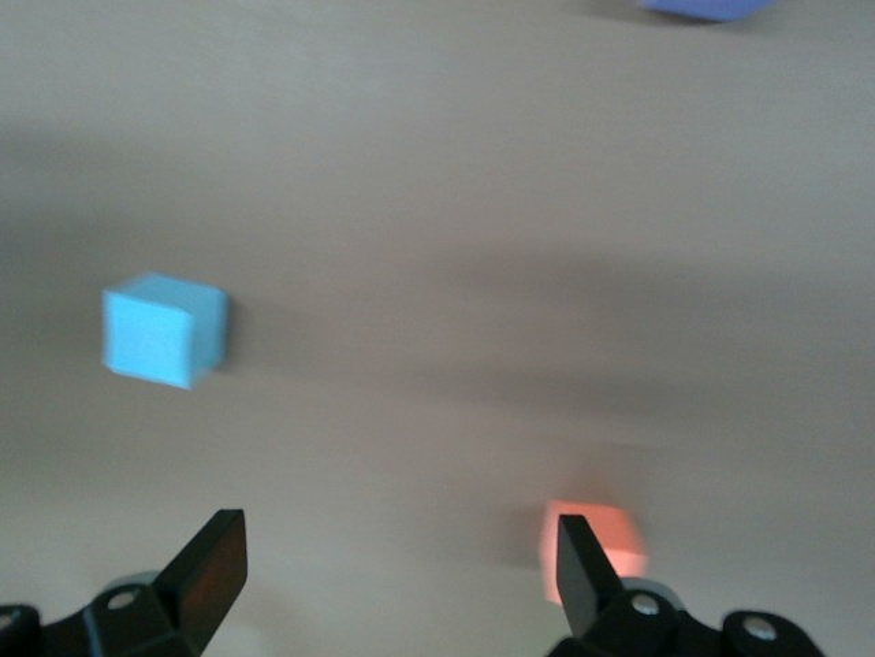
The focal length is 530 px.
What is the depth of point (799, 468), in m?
0.455
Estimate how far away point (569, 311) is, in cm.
41.8
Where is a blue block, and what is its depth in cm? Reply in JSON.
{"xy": [166, 322], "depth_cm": 37.4}
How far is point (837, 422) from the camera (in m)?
0.439
